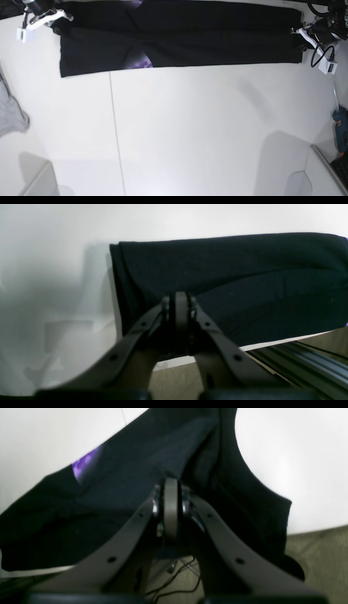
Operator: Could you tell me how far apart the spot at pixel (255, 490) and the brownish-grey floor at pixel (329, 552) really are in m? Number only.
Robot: 0.854
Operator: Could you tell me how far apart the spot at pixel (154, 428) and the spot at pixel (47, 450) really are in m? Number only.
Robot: 0.241
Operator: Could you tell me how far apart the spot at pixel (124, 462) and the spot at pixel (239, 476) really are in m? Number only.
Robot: 0.159
